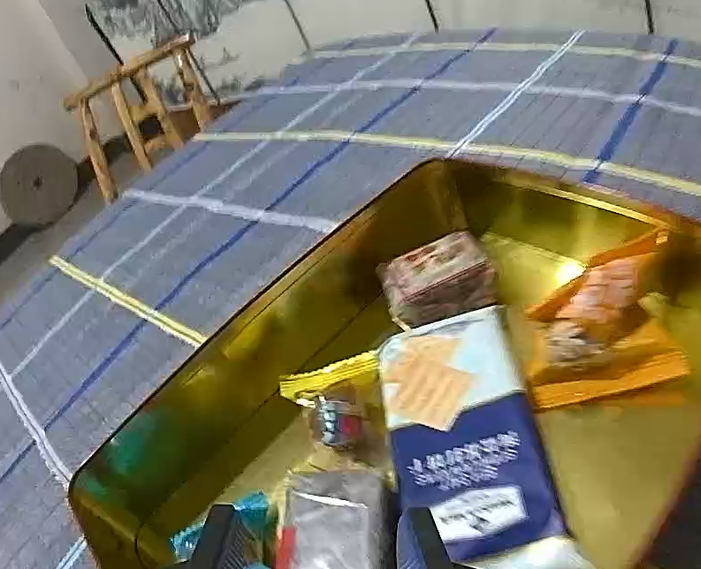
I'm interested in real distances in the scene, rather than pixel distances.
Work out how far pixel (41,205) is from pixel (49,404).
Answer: Around 285 cm
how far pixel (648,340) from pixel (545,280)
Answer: Around 7 cm
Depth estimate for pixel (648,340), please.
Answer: Around 18 cm
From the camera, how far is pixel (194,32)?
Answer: Around 168 cm
